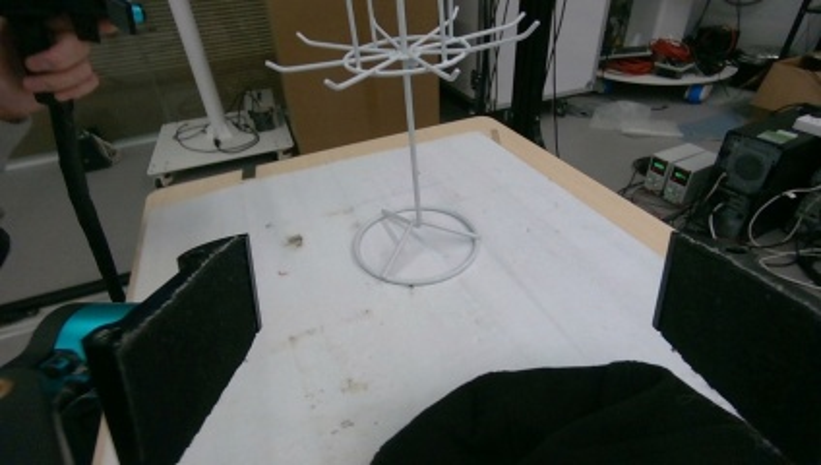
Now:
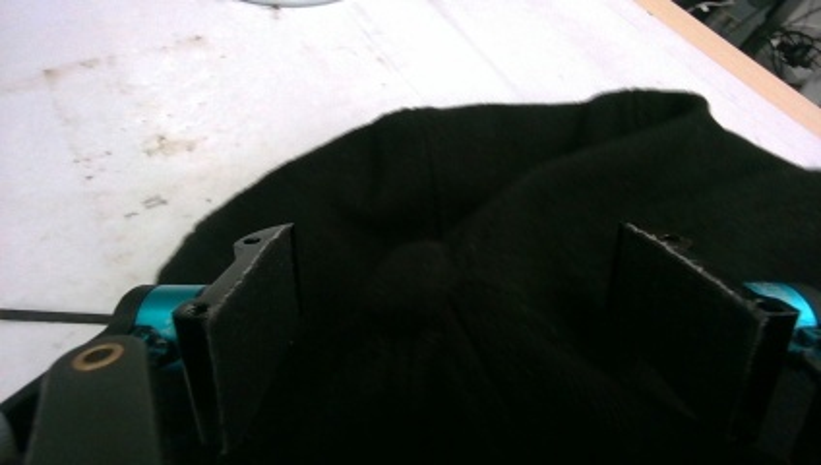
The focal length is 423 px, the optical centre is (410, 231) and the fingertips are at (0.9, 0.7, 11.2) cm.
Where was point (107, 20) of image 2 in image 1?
[319, 302]
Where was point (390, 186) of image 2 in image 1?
[483, 423]
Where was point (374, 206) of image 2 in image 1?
[474, 440]
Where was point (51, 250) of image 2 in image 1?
[296, 453]
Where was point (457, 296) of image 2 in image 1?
out of view
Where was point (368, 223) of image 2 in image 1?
[471, 448]
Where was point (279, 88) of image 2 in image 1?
[414, 344]
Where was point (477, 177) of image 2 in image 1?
[537, 419]
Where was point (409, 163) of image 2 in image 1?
[495, 407]
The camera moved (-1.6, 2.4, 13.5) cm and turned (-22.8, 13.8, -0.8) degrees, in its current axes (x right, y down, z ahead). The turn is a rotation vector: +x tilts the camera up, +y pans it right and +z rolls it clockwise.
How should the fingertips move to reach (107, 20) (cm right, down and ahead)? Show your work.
Same point in image 1: (319, 302)
Lens distortion: small
With the camera's turn undone = (319, 302) rotated by (22.8, -13.8, 0.8) degrees = (201, 127)
Parallax in y = 127 - 20 = 107 px
Pixels from centre = 127 - 231 = -104 px
Depth = (focal length · move down - pixels from centre · move ahead) / parallax = (423 · 2.4 - (-104) · 13.5) / 107 = (1015.2 - (-1404)) / 107 = 2419.2 / 107 = 22.6 cm
Right of the camera ≈ -16.4 cm
Down from the camera ≈ -11.5 cm
From the fingertips = (right, down, depth) - fingertips = (-16.4, -11.5, 22.6) - (0.9, 0.7, 11.2) = (-17.3, -12.2, 11.4) cm
Would closing now pinch that exact spot? no
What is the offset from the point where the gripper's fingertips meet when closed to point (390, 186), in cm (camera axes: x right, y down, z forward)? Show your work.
Same point in image 1: (483, 423)
Lens distortion: small
With the camera's turn undone = (483, 423) rotated by (22.8, -13.8, 0.8) degrees = (376, 241)
Parallax in y = 241 - 186 = 55 px
Pixels from centre = 241 - 231 = 10 px
Depth = (focal length · move down - pixels from centre · move ahead) / parallax = (423 · 2.4 - 10 · 13.5) / 55 = (1015.2 - 135) / 55 = 880.2 / 55 = 16.0 cm
Right of the camera = (x - centre x) · depth / focal length = (390 - 410) · 16.0 / 423 = -0.8 cm
Down from the camera = (y - centre y) · depth / focal length = (186 - 231) · 16.0 / 423 = -1.7 cm
From the fingertips = (right, down, depth) - fingertips = (-0.8, -1.7, 16.0) - (0.9, 0.7, 11.2) = (-1.7, -2.4, 4.8) cm
Would closing now pinch that exact spot? no
